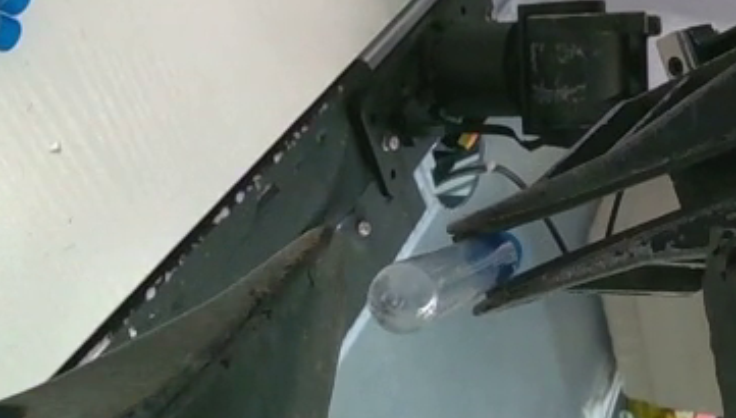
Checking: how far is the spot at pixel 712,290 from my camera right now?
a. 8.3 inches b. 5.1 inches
b.
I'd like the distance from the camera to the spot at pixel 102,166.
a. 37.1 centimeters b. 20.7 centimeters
a.
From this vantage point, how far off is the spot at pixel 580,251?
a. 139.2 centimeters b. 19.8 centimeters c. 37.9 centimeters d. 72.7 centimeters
b.
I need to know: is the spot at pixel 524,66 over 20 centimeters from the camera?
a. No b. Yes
b.
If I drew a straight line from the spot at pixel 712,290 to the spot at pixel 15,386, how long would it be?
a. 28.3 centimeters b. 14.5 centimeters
a.
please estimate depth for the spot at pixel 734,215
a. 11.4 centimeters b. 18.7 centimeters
b.
